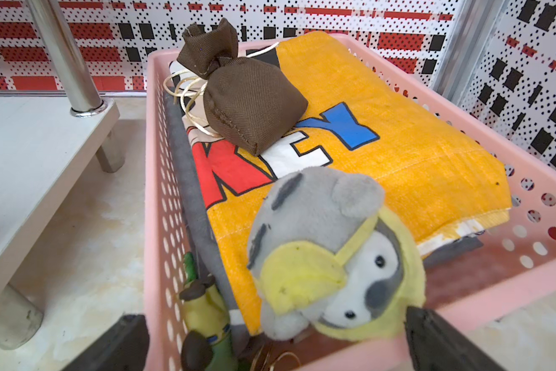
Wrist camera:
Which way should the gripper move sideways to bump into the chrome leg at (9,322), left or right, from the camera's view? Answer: Left.
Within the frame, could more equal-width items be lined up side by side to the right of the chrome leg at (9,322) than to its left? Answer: Yes.
